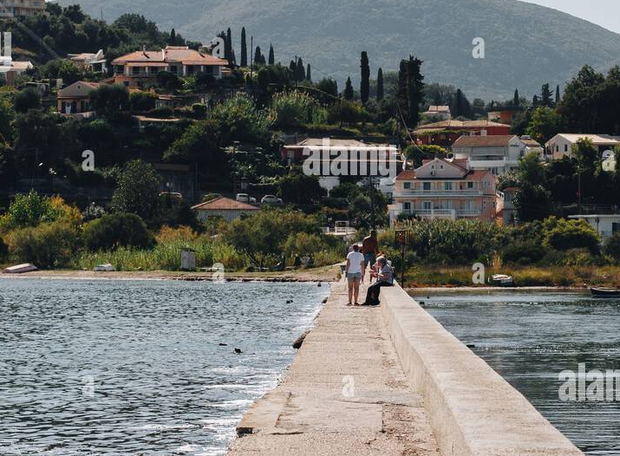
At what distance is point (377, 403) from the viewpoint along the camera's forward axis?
59.4ft

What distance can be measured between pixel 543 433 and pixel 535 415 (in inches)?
48.2

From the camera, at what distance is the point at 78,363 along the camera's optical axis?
133 feet

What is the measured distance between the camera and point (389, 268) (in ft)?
160

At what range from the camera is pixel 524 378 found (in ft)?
116

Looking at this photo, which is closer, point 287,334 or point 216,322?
point 287,334

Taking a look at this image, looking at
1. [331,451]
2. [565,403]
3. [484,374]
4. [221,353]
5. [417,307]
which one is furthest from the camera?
[221,353]

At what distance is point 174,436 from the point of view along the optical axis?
2293 centimetres

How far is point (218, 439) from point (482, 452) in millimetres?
11711

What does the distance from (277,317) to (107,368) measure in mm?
24659

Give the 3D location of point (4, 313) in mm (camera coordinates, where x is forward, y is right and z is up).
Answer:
(71431, -16274, -4554)

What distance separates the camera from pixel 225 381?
33.2 metres

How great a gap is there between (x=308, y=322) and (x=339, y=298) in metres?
10.3

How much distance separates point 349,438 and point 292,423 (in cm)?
114

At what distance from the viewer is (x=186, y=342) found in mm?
48997

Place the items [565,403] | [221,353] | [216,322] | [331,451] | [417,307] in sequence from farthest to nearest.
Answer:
[216,322] → [221,353] → [417,307] → [565,403] → [331,451]

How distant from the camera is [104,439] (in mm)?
22893

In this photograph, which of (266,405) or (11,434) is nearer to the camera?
(266,405)

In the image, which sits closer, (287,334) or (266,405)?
(266,405)

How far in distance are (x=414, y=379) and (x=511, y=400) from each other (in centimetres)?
607

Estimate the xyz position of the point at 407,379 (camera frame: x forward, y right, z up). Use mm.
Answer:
(21280, 1557, -2425)

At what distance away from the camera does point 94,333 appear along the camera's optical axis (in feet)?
182

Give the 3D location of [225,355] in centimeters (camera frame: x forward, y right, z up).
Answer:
(4187, -264, -402)
